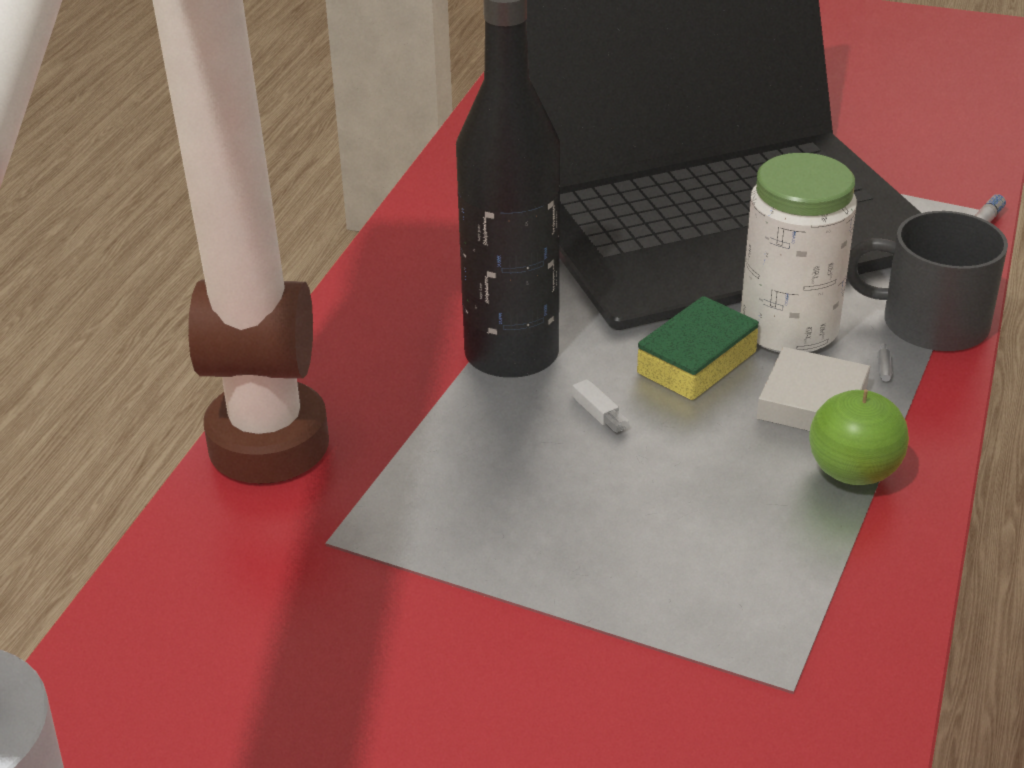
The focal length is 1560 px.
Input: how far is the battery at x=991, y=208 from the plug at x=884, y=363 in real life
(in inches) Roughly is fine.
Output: The distance is about 10 inches.
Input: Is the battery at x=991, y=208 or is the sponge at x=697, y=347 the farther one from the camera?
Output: I think the battery.
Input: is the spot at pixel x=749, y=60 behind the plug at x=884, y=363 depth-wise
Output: Yes
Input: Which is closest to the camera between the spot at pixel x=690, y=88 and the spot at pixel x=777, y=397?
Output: The spot at pixel x=777, y=397 is closer.
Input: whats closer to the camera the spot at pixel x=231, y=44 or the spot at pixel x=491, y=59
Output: The spot at pixel x=231, y=44 is in front.
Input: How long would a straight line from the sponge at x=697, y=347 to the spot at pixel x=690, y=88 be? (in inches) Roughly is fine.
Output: They're about 14 inches apart.
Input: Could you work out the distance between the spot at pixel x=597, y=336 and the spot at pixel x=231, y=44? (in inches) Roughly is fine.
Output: Just about 17 inches.
